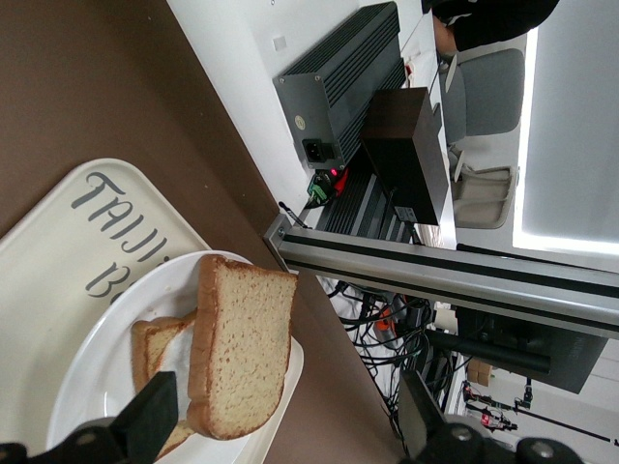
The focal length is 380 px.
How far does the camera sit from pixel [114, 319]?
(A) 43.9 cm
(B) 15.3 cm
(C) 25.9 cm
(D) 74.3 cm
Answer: (C) 25.9 cm
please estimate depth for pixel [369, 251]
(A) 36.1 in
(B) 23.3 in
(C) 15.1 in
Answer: (C) 15.1 in
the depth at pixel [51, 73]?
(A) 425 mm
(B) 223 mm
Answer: (B) 223 mm
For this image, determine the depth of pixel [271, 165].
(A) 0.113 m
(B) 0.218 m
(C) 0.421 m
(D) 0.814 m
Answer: (C) 0.421 m
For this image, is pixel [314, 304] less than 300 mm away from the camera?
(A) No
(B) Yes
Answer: (A) No
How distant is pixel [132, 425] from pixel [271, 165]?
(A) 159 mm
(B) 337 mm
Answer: (B) 337 mm
